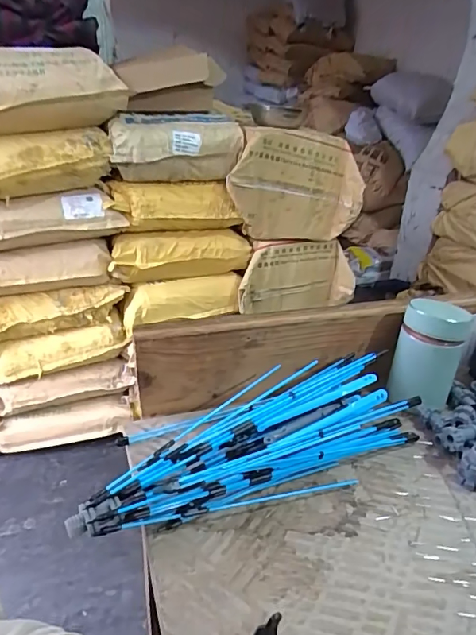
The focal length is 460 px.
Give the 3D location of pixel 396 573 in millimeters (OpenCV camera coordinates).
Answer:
(113, 184, 329)

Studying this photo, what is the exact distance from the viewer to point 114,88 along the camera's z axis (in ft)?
3.744

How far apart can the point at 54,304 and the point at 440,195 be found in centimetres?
172.7

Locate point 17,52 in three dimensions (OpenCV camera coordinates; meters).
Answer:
(-0.544, -0.654, 1.143)

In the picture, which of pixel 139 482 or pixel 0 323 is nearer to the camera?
pixel 139 482

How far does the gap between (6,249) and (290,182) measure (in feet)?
2.670

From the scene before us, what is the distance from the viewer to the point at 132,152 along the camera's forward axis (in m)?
1.219

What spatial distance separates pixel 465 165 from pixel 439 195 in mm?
223

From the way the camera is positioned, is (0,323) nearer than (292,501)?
No

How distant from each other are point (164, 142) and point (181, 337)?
3.122 ft

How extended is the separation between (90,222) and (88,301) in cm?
23.8

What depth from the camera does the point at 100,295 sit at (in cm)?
134.8

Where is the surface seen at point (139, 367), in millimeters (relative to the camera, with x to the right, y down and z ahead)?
(-93, 47, 438)

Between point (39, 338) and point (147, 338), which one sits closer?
point (147, 338)

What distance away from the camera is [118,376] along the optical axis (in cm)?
142.5

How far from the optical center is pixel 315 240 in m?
1.492

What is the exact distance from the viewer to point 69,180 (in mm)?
1190

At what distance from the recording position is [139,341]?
42.5 centimetres

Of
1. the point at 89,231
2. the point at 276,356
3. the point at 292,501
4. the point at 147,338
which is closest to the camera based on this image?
the point at 292,501

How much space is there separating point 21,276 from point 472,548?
1216 mm

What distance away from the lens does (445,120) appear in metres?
2.093

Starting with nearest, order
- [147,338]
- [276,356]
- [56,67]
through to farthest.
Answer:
[147,338]
[276,356]
[56,67]

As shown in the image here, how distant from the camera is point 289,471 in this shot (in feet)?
1.307
